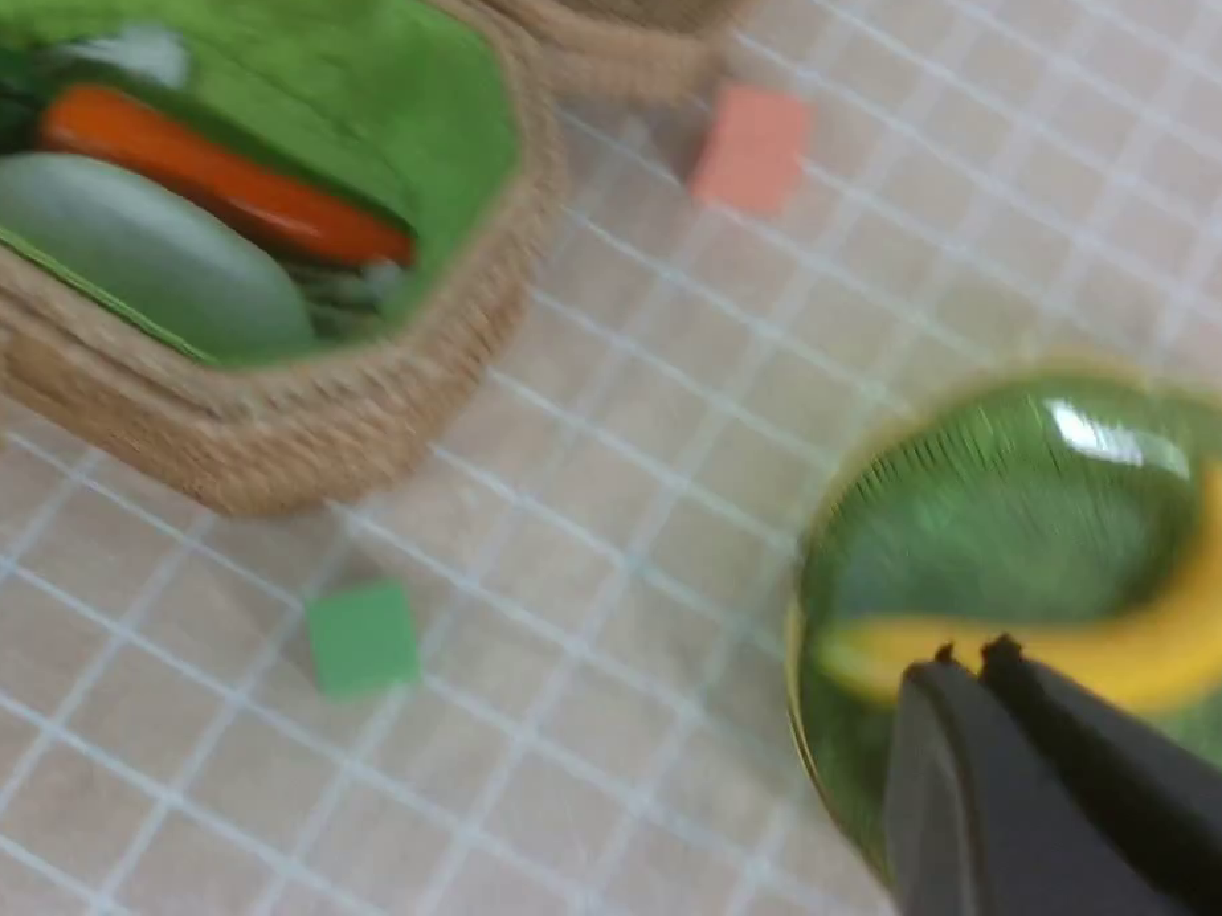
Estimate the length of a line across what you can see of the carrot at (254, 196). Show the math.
True size ≈ 13.7 cm
Endpoints: (49, 106), (409, 264)
Size in the image = sqrt((409 - 49)^2 + (264 - 106)^2) = 393 px
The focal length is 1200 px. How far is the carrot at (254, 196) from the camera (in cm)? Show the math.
Depth = focal length * true size / size in the image = 1200 * 13.7 / 393 = 41.8 cm
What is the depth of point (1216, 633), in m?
0.412
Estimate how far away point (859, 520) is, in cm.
45.4
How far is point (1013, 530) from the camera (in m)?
0.476
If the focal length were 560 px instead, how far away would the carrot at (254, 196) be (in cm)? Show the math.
Depth = focal length * true size / size in the image = 560 * 13.7 / 393 = 19.5 cm
